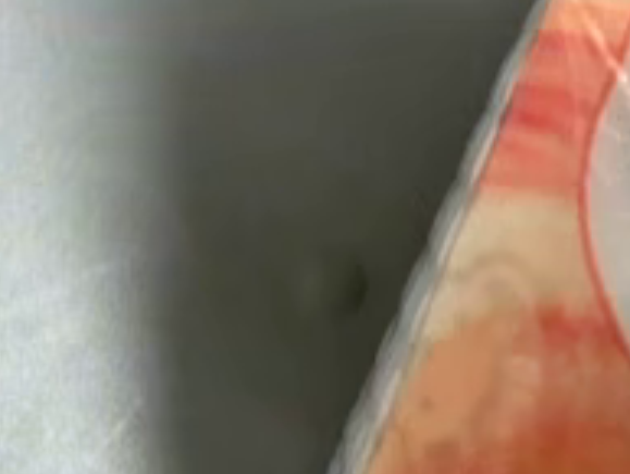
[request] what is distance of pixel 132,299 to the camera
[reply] 105 millimeters.
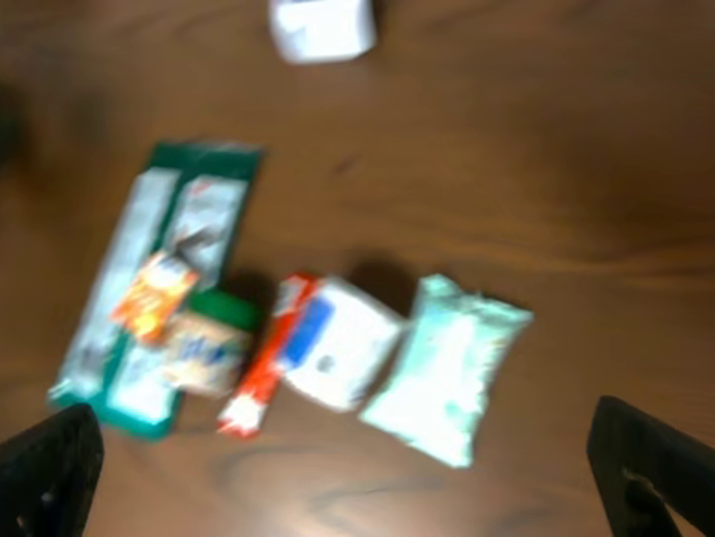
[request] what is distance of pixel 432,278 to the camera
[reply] 416 millimeters.
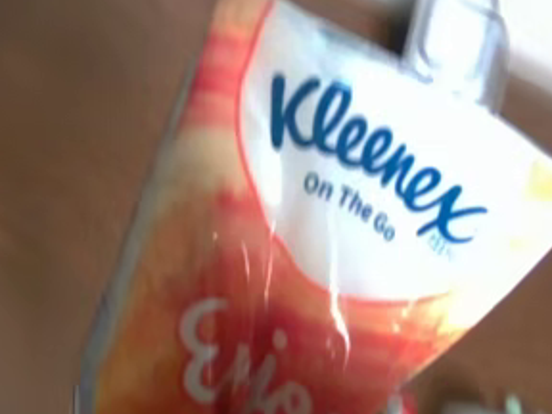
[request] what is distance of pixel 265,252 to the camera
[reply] 75 millimeters.
